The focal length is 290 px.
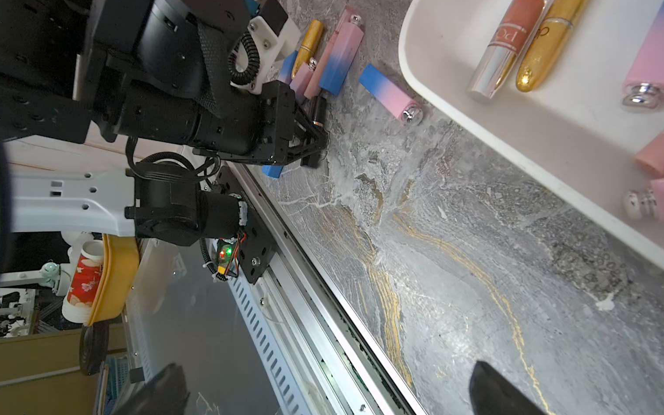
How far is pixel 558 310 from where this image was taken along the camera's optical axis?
0.620 ft

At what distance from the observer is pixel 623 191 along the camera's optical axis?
17.4 cm

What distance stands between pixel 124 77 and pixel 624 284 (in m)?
0.317

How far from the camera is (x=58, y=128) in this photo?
179mm

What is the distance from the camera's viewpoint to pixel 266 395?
0.364 metres

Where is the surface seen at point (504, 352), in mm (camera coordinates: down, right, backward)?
(95, 121, -205)

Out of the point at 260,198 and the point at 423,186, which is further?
the point at 260,198

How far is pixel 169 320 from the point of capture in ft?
1.932

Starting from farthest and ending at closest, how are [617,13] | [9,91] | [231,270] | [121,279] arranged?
[121,279], [231,270], [617,13], [9,91]

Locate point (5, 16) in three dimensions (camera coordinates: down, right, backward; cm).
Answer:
(-8.3, -15.3, -13.9)

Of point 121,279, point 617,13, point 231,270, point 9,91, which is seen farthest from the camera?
point 121,279

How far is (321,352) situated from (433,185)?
0.202 m

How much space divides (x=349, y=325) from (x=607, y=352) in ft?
0.643

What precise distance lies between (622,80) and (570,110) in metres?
0.027

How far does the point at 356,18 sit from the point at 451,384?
348 millimetres

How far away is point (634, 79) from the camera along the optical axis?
0.549 feet

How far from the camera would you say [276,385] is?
1.163 feet

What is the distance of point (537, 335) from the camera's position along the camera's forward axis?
0.638 feet

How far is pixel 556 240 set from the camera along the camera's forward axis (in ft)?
0.637

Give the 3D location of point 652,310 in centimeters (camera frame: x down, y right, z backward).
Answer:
(5.3, 17.7, -16.2)

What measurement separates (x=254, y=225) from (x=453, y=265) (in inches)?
10.67

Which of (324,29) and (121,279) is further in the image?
(121,279)

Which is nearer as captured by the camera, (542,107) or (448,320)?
(542,107)
